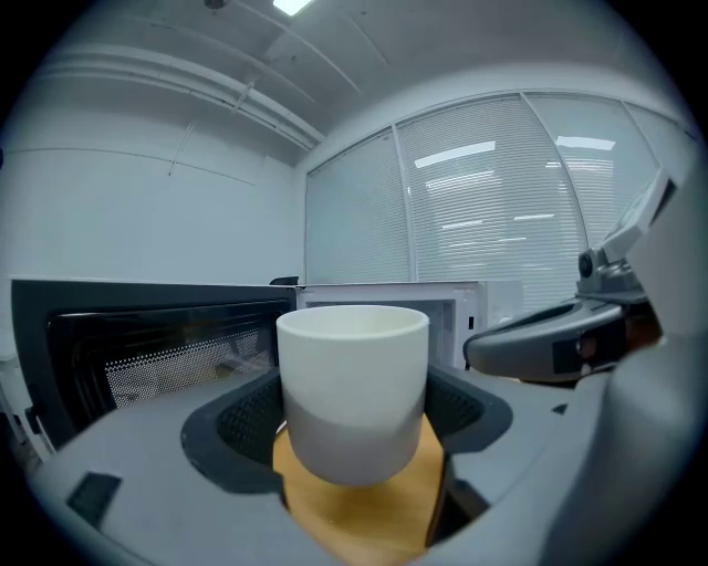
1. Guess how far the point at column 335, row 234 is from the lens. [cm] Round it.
154 cm.
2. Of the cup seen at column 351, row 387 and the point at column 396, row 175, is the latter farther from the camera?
Yep.
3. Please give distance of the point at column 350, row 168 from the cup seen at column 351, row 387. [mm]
1810 mm.
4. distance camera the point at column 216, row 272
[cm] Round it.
127 cm.
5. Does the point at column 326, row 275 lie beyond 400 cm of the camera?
Nope.
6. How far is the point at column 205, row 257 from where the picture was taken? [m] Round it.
1.19 m.
